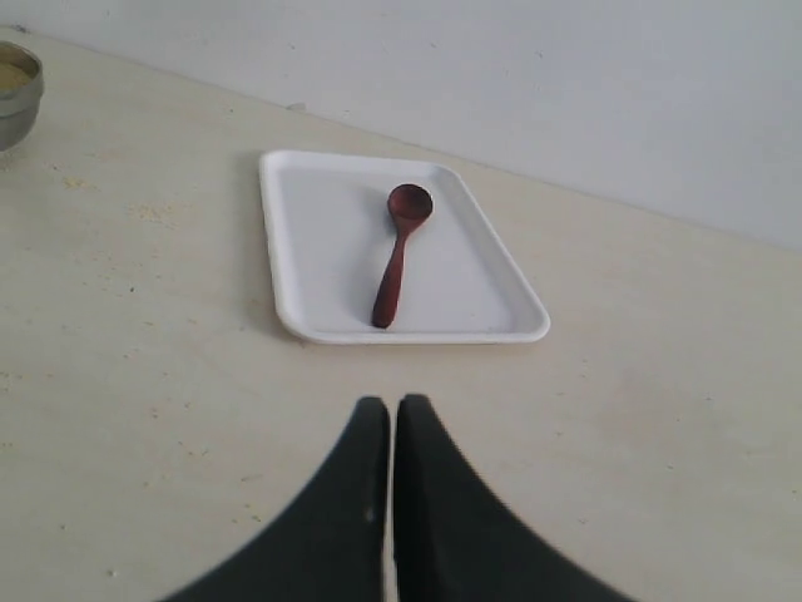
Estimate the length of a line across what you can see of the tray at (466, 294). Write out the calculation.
True size ≈ 19.4 cm
Opposite edges: (268, 247), (503, 247)
Size in the image = 503 - 268 = 235 px
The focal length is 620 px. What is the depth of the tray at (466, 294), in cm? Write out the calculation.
Depth = focal length · true size / size in the image = 620 · 19.4 / 235 = 51.2 cm
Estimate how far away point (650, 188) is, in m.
0.647
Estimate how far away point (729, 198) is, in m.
0.634
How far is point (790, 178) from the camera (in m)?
0.608
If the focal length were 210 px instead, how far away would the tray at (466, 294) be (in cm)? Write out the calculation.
Depth = focal length · true size / size in the image = 210 · 19.4 / 235 = 17.3 cm
